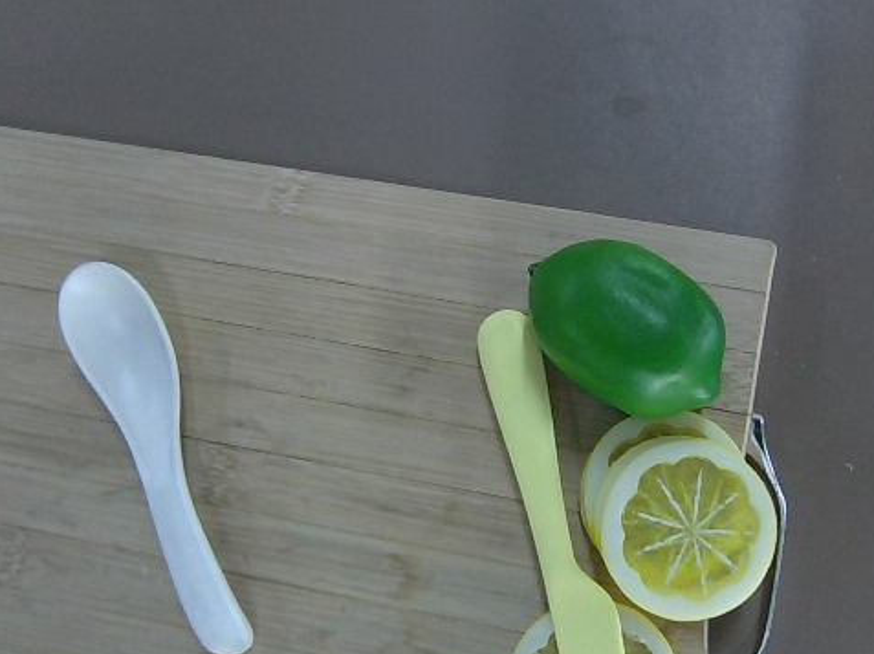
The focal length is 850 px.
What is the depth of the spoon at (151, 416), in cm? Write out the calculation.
Real span ≈ 14.9 cm
Endpoints: (84, 264), (251, 643)
Span in pixels = √((251 − 84)² + (643 − 264)²) = 414 px
Depth = focal length × real span / span in pixels = 850 × 14.9 / 414 = 30.6 cm
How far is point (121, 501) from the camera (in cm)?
31.5
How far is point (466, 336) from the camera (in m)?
0.31
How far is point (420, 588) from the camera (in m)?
0.30
